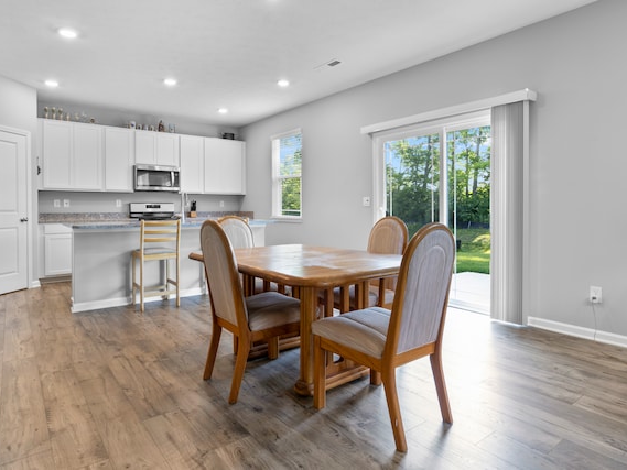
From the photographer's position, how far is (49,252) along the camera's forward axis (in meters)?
5.27

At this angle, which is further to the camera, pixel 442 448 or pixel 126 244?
pixel 126 244

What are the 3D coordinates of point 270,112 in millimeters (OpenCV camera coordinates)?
(-677, -1915, 6226)

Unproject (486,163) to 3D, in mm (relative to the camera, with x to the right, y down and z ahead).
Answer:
(1614, -670, 3774)

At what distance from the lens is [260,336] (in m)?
2.01

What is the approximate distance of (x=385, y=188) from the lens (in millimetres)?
4665

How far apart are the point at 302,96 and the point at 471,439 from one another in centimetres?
461

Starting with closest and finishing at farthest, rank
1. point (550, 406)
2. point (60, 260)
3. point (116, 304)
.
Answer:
point (550, 406)
point (116, 304)
point (60, 260)

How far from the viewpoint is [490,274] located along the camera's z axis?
361 cm

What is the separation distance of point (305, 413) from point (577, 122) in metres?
2.94

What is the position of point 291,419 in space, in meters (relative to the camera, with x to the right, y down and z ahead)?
(-0.10, 0.86, 1.86)

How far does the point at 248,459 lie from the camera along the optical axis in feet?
5.10

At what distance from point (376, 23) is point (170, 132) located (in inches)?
168

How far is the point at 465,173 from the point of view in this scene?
394cm

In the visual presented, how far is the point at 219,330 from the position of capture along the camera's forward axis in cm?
223

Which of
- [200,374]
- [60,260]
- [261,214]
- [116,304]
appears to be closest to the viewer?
[200,374]

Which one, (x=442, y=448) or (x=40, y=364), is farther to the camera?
(x=40, y=364)

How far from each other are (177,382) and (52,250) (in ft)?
13.6

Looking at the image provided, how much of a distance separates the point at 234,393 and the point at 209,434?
28 centimetres

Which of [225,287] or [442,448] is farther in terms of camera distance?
[225,287]

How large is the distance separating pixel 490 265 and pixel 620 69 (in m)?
1.72

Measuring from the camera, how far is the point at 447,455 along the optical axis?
1.60m

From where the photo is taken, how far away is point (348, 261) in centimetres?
236
